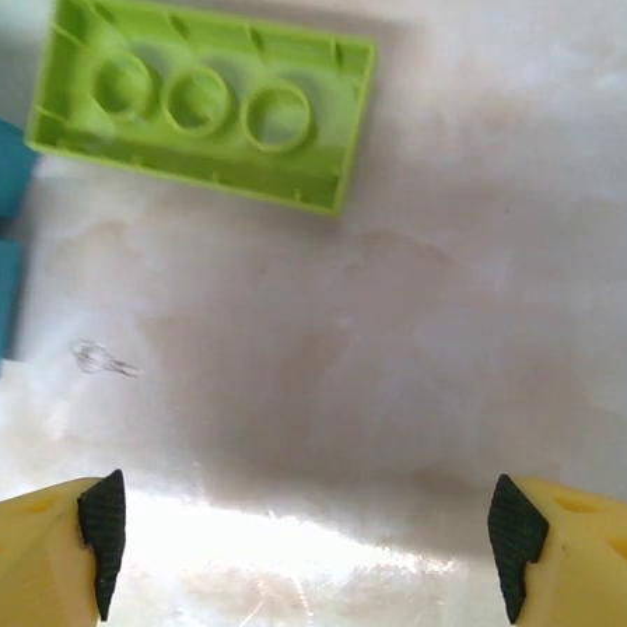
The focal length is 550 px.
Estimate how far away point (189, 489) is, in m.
0.122
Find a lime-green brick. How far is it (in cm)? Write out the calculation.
Location: (220, 101)
Opposite edges: (183, 179), (220, 14)
Apparent size = √((220 - 183)² + (179 - 14)²) = 169 px
Real size ≈ 3.1 cm
Depth = focal length × real size / apparent size = 550 × 3.1 / 169 = 10.1 cm
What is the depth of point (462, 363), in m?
0.111
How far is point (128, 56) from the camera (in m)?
0.108
